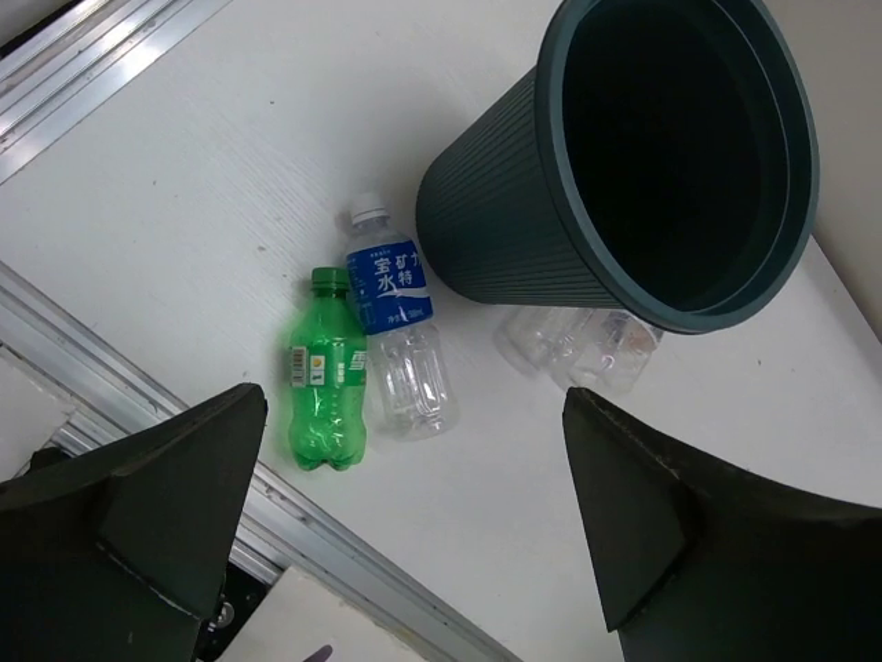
Could you estimate how far the green bottle is from the fingertips of the gripper?
A: 27.5cm
B: 48.9cm
Answer:
A
